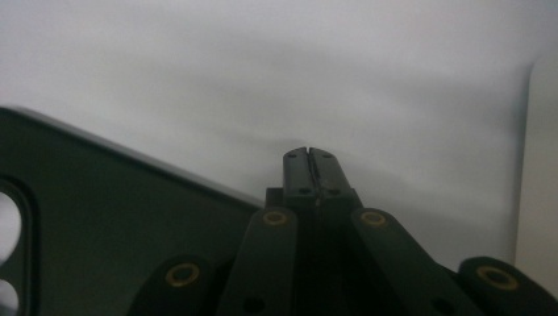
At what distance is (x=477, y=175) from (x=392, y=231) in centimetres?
7.3

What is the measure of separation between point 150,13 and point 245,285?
0.424ft

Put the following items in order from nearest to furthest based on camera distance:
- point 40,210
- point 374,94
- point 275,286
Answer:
1. point 275,286
2. point 40,210
3. point 374,94

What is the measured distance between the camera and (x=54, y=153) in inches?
4.07

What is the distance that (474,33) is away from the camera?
0.435 feet

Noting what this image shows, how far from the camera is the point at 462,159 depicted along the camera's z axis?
0.117 m

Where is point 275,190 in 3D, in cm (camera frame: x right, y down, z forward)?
(-0.1, 1.0, 8.6)

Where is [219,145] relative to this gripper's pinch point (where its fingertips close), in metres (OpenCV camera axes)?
(-0.033, -0.011, 0.003)

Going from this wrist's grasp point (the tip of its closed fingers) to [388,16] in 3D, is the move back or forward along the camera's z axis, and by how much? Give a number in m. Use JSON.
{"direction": "forward", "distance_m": 0.021}

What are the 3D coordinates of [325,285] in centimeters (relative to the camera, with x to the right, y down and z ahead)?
(1.3, 3.6, 8.0)

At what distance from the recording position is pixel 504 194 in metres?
0.114

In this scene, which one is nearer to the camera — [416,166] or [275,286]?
[275,286]

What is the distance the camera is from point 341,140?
0.118 metres

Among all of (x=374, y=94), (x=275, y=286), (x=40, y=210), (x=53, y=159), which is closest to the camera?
(x=275, y=286)

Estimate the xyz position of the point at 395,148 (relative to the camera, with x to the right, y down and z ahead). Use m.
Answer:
(0.048, -0.004, 0.118)

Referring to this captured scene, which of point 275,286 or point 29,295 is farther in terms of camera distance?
point 29,295

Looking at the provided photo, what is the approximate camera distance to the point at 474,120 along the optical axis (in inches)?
4.79

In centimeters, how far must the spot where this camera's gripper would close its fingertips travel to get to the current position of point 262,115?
2.9

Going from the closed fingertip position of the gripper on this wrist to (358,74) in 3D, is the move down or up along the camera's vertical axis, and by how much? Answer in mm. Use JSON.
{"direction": "up", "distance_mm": 43}

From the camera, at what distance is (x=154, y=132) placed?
0.381ft

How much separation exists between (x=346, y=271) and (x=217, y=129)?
7.3cm

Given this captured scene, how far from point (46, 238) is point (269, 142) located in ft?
0.254

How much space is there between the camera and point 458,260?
0.353 ft

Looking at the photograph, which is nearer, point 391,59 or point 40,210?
point 40,210

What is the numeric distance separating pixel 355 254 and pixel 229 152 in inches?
2.59

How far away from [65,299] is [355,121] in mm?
122

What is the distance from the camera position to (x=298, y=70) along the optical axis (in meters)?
0.125
